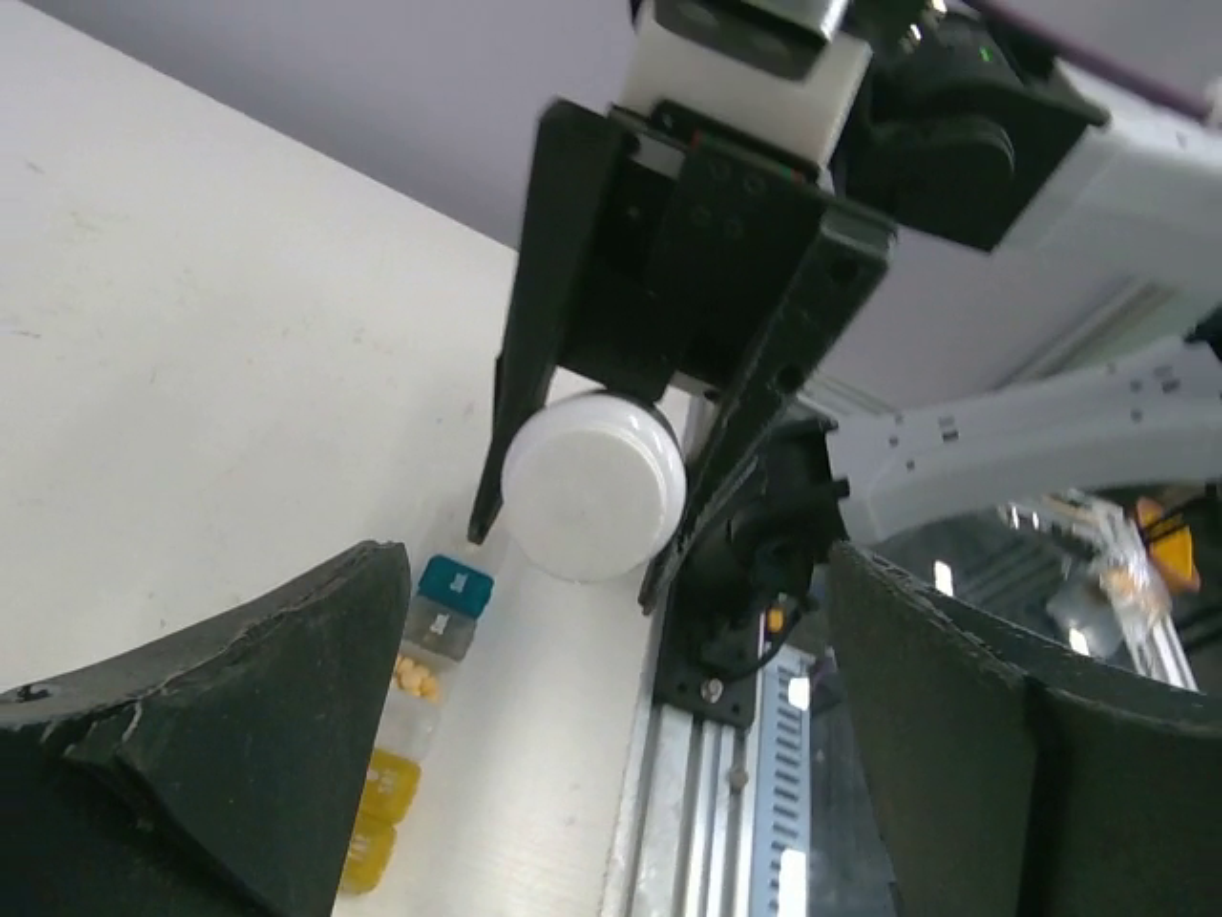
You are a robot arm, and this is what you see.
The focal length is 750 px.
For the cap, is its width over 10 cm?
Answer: no
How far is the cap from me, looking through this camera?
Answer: roughly 17.9 cm
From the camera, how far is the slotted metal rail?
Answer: roughly 47.4 cm
